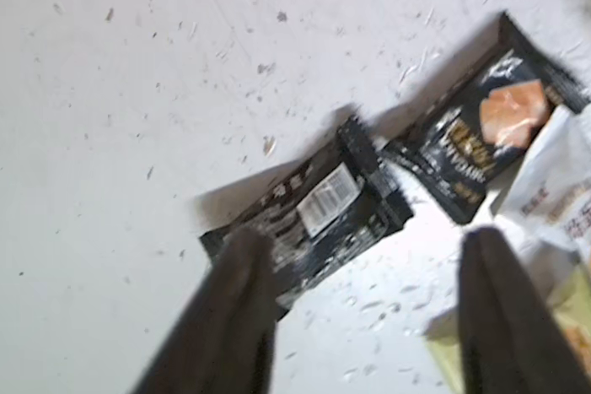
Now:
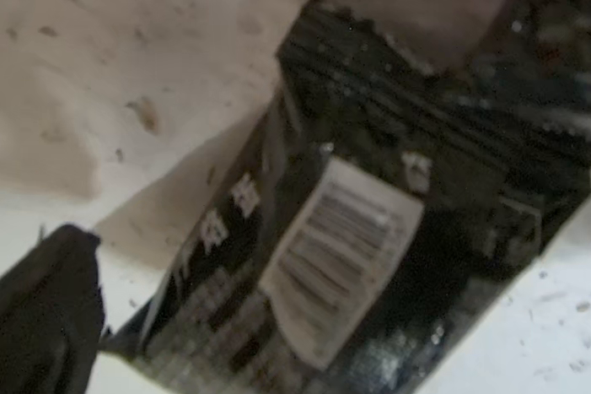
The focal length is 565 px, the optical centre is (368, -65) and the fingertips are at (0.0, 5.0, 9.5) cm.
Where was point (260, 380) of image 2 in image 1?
[286, 240]
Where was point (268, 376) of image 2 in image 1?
[290, 239]
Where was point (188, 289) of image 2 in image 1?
[264, 208]
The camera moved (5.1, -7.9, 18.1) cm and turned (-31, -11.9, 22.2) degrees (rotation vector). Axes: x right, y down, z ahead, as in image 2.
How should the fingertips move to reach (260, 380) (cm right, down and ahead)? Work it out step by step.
Match in image 1: (286, 240)
Lens distortion: small
With the camera's turn undone = (286, 240) rotated by (31, 11.9, -22.2) degrees = (458, -99)
Shift in y = -99 - 380 = -479 px
Pixels from centre = -99 - (-65) = -34 px
Depth = (focal length * move down - pixels from centre * move ahead) / shift = (565 * (-7.9) - (-34) * 18.1) / (-479) = (-4463.5 - (-615.4)) / (-479) = -3848.1 / (-479) = 8.0 cm
Right of the camera ≈ -1.5 cm
Down from the camera ≈ 5.9 cm
From the fingertips = (right, down, depth) - fingertips = (-1.5, 5.9, 8.0) - (0.0, 5.0, 9.5) = (-1.5, 0.9, -1.5) cm
Between the fingers? yes
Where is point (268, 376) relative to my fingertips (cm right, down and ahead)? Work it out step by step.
Match in image 1: (290, 239)
Lens distortion: small
With the camera's turn undone = (290, 239) rotated by (31, 11.9, -22.2) degrees = (462, -101)
Shift in y = -101 - 376 = -477 px
Pixels from centre = -101 - (-65) = -36 px
Depth = (focal length * move down - pixels from centre * move ahead) / shift = (565 * (-7.9) - (-36) * 18.1) / (-477) = (-4463.5 - (-651.6)) / (-477) = -3811.9 / (-477) = 8.0 cm
Right of the camera ≈ -1.4 cm
Down from the camera ≈ 5.8 cm
From the fingertips = (right, down, depth) - fingertips = (-1.4, 5.8, 8.0) - (0.0, 5.0, 9.5) = (-1.4, 0.8, -1.5) cm
Between the fingers? yes
